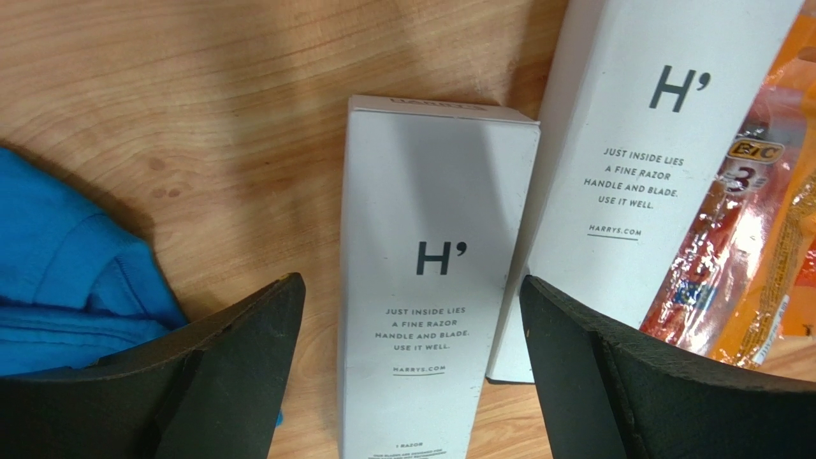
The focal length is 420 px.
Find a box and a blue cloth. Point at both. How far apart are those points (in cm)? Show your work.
Box: at (440, 155), depth ≈ 12.1 cm
Blue cloth: at (89, 305), depth ≈ 15.7 cm
Difference across the image ≈ 14.2 cm
Depth difference = 15.7 - 12.1 = 3.6 cm
Straight-line distance = √(difference across the image² + depth difference²) = √(14.2² + 3.6²) = 14.6 cm
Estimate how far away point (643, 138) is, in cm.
12.9
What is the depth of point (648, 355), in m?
0.080
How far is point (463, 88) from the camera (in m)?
0.147
